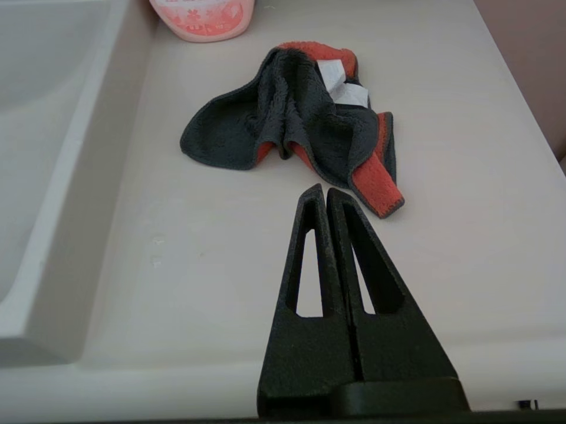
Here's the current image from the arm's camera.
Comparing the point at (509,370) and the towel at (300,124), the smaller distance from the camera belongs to the point at (509,370).
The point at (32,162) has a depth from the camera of sixteen inches.
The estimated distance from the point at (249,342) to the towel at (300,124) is seven inches.
